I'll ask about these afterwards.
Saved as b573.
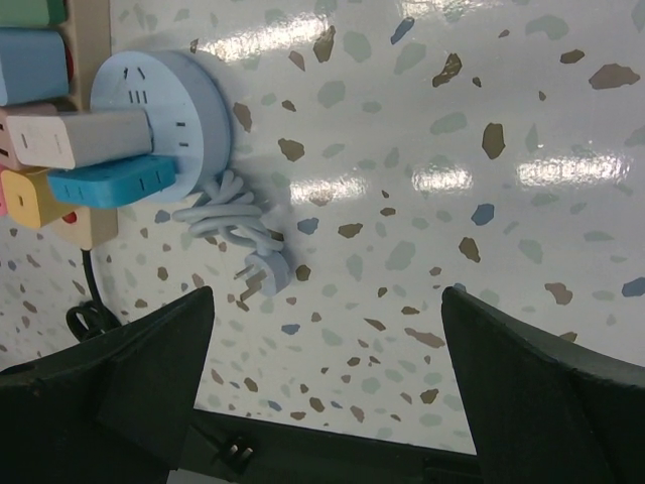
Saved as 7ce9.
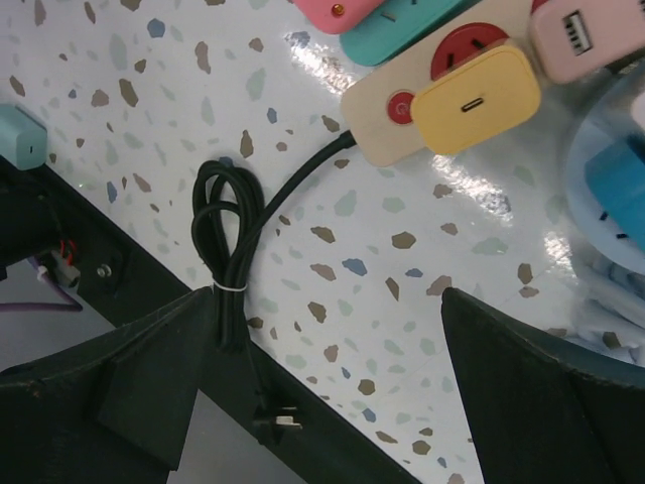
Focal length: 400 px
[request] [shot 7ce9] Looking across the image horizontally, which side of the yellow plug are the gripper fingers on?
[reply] left
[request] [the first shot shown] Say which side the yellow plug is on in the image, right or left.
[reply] left
